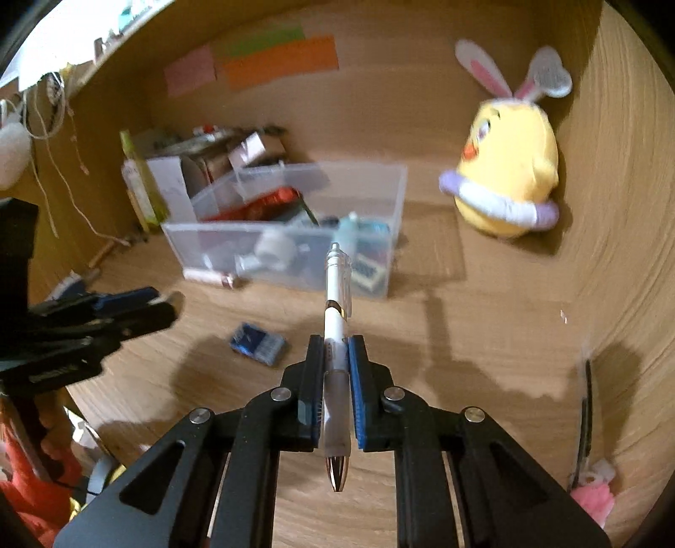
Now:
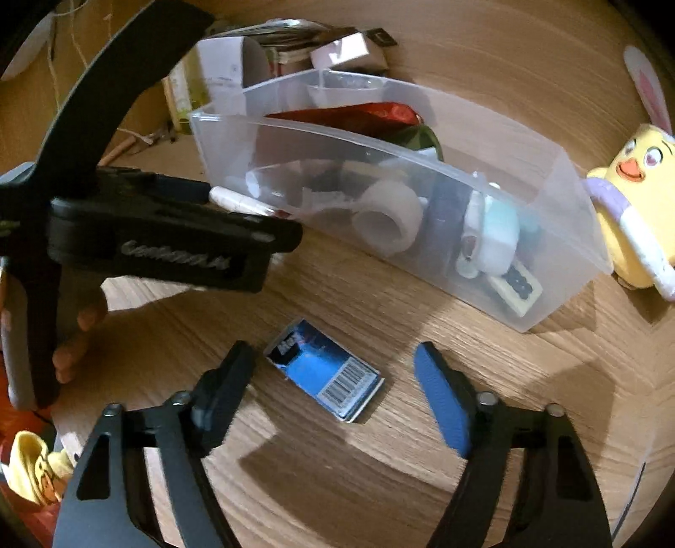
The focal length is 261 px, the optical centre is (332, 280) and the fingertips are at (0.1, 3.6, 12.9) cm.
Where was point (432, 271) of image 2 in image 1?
[311, 281]
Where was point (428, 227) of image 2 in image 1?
[305, 261]
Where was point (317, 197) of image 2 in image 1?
[244, 260]
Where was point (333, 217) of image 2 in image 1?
[254, 269]
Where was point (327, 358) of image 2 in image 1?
[258, 338]
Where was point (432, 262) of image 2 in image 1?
[308, 276]
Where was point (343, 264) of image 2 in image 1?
[265, 293]
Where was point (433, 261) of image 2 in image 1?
[308, 276]
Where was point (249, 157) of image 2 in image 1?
[200, 246]
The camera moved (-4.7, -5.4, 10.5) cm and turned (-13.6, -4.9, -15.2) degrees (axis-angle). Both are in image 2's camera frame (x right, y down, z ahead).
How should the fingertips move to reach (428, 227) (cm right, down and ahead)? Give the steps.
In image 1: (305, 261)
Lens distortion: too large to triangulate
Estimated depth: about 11.5 cm
Right of the camera: about 4.5 cm
Down from the camera: about -2.5 cm
From the fingertips = (right, down, depth) - fingertips = (4.5, -2.5, 11.5) - (0.1, 3.6, 12.9) = (4.4, -6.1, -1.4) cm
Between the fingers? no
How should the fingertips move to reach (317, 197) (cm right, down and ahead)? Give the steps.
In image 1: (244, 260)
Lens distortion: too large to triangulate
Estimated depth: about 14.3 cm
Right of the camera: about -0.9 cm
Down from the camera: about -4.7 cm
From the fingertips = (right, down, depth) - fingertips = (-0.9, -4.7, 14.3) - (0.1, 3.6, 12.9) = (-1.0, -8.3, 1.4) cm
Between the fingers? no
